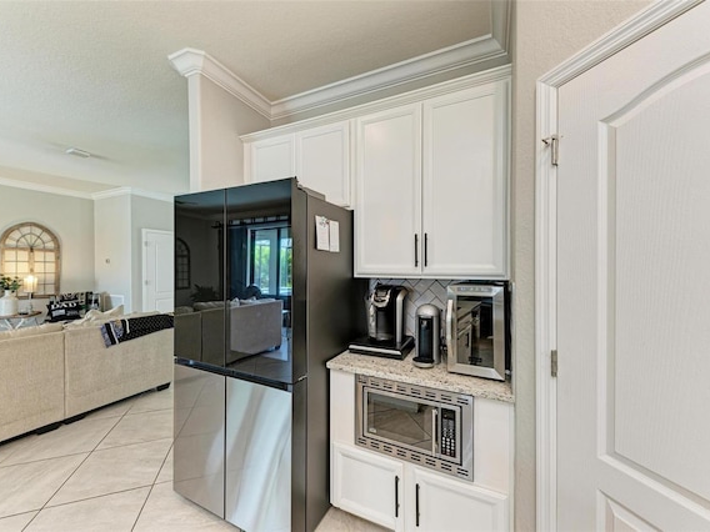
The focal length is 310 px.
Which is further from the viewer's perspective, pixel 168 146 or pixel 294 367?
pixel 168 146

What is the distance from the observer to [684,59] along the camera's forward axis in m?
0.76

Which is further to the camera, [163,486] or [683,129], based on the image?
[163,486]

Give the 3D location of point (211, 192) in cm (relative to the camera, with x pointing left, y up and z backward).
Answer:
(79, 41, -172)

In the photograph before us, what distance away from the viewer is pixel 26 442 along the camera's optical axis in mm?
2614

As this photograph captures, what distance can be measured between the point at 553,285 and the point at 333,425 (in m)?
1.38

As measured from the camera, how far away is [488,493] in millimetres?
1351

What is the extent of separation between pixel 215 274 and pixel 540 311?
5.19 feet

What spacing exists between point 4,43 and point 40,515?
2931 mm

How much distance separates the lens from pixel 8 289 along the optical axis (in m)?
5.20

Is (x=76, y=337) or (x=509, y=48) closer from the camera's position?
(x=509, y=48)

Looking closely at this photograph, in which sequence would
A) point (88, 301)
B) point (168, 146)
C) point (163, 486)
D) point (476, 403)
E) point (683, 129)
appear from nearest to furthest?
point (683, 129) < point (476, 403) < point (163, 486) < point (168, 146) < point (88, 301)

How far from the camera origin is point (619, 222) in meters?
0.90

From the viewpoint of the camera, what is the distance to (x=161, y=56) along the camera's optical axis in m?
2.13

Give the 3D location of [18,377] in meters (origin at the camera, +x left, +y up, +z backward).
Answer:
(2.73, -0.91, -2.55)

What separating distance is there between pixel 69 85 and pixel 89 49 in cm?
70

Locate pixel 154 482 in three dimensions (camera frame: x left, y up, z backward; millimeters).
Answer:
(1377, -1493, -2140)

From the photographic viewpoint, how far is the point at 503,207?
1.55 meters

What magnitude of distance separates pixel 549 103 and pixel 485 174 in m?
0.51

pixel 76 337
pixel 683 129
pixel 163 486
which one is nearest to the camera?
pixel 683 129

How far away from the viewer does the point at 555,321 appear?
3.54 ft

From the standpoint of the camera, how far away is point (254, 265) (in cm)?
162

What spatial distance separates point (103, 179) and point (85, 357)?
3.86 meters
